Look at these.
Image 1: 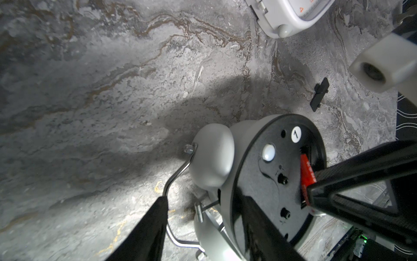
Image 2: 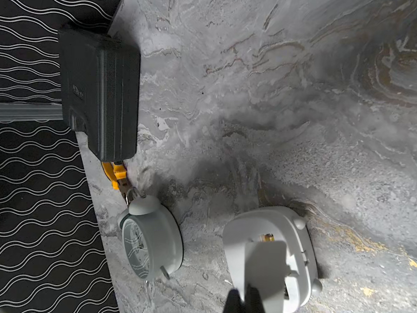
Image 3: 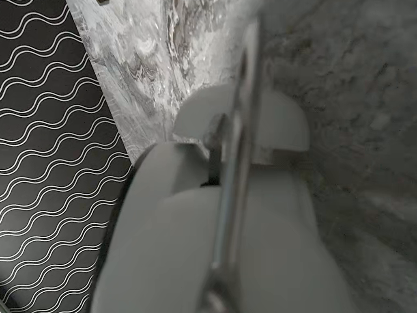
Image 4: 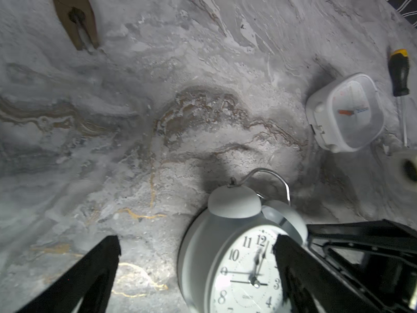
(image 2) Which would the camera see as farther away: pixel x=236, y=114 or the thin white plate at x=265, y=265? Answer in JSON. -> {"answer": "pixel x=236, y=114"}
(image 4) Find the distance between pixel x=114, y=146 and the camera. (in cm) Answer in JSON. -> {"answer_cm": 15.6}
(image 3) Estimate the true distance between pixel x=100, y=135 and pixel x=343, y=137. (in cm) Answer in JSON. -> {"answer_cm": 57.0}
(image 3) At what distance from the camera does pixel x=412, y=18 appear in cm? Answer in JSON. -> {"answer_cm": 6.9}
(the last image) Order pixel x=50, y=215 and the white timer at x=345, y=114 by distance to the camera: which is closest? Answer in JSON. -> {"answer": "pixel x=50, y=215"}
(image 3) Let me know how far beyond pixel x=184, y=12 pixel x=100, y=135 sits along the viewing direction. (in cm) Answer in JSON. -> {"answer_cm": 43.7}
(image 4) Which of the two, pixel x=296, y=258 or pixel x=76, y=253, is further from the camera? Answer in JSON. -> {"answer": "pixel x=76, y=253"}
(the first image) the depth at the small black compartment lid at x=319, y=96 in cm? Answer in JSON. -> {"answer_cm": 22.3}
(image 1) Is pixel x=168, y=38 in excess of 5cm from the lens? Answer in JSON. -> {"answer": true}
